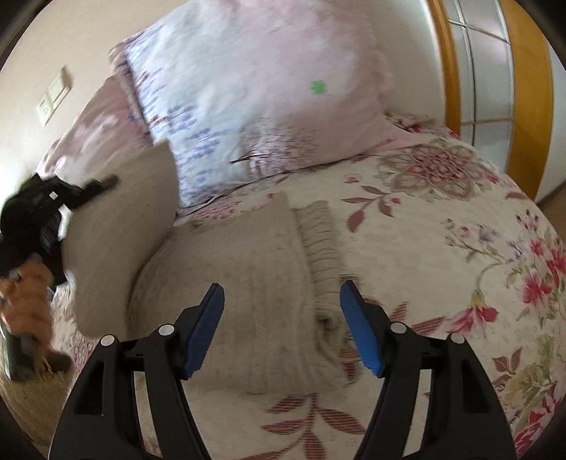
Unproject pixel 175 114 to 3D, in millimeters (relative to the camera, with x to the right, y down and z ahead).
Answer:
(-171, -183, 280)

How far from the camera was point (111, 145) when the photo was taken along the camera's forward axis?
0.29 meters

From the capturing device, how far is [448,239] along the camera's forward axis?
175 mm

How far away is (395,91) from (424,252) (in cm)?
38.2

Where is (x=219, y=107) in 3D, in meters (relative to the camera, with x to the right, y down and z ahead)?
(-0.092, -0.177, 0.271)

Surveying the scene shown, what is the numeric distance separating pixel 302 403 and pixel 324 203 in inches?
8.55

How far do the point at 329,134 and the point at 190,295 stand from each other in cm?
28.1

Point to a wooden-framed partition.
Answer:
(495,88)

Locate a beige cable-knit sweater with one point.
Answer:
(248, 269)

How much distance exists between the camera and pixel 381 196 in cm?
25.2

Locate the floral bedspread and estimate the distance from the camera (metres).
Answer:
(442,265), 0.159 metres

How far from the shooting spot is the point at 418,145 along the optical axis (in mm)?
303

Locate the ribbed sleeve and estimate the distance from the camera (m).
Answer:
[322,255], 0.213 m

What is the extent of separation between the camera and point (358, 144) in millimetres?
312

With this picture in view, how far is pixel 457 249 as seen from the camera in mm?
163

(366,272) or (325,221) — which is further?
(325,221)

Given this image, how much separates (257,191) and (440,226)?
10.55 inches

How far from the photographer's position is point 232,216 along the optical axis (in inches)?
12.24

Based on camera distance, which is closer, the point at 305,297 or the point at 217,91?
the point at 305,297

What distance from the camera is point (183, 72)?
241 millimetres

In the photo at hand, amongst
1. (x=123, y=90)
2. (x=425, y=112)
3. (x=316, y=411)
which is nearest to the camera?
(x=316, y=411)
